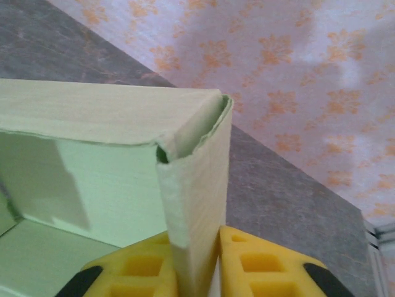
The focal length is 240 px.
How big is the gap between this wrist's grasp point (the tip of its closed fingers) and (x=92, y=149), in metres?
0.070

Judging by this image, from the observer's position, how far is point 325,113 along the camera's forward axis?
0.417 m

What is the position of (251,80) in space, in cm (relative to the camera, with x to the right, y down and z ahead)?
(8.8, -11.3, 41.2)

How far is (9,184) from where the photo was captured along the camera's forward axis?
156 millimetres

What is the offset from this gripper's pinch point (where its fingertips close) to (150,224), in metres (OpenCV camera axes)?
(-0.028, 0.008, 0.040)

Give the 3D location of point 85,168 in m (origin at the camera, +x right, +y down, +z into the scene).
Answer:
(-0.061, 0.011, 0.128)

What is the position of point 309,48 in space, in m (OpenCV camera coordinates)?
(0.161, -0.145, 0.352)

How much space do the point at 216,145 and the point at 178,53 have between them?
383 millimetres

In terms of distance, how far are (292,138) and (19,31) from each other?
48.8 centimetres

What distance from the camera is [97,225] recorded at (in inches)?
5.82

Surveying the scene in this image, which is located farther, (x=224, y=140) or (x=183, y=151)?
(x=224, y=140)

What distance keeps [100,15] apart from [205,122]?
1.416 ft

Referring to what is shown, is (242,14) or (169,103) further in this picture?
(242,14)

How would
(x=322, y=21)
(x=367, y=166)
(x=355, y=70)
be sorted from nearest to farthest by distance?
1. (x=322, y=21)
2. (x=355, y=70)
3. (x=367, y=166)

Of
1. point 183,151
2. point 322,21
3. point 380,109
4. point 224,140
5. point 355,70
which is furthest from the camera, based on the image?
point 380,109

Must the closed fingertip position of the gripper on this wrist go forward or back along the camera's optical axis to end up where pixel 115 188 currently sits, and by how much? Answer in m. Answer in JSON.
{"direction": "forward", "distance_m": 0.036}

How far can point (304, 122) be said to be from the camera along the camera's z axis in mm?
440

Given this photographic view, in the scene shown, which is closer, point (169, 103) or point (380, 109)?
point (169, 103)

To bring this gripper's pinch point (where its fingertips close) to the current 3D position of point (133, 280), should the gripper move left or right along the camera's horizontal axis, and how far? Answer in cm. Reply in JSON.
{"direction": "left", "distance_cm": 1.7}

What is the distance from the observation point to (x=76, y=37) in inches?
15.82

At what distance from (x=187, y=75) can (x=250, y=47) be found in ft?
0.400

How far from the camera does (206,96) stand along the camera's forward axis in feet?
0.260

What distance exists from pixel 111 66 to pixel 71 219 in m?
0.319

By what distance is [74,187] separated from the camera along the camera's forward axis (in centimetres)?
13.9

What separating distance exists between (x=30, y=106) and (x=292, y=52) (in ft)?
1.214

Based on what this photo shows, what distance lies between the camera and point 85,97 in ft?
0.282

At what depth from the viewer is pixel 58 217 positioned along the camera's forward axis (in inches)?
6.15
